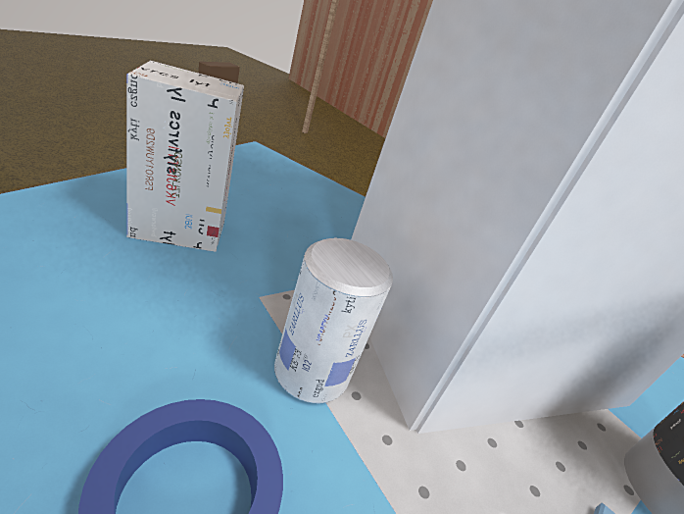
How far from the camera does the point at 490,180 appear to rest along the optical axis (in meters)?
0.26

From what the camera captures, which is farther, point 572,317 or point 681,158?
point 572,317

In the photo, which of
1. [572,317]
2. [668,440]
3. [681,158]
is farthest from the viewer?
[668,440]

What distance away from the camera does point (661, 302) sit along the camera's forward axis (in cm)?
31.3

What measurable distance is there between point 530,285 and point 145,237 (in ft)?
1.24

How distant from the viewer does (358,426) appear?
0.32 metres

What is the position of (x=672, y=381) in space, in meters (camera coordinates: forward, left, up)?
(0.493, -0.408, -0.152)

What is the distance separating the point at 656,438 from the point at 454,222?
0.856ft

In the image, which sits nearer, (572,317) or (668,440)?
(572,317)

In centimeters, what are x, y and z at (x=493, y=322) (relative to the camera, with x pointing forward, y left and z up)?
(26.4, -10.0, -4.3)

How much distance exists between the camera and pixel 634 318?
316 mm

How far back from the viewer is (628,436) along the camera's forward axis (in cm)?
39.4

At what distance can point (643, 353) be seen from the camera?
0.36 metres

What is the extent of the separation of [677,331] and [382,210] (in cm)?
28.4

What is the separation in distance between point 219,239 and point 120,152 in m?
2.19

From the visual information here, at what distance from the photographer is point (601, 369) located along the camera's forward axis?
356 mm

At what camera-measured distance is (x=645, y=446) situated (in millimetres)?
348
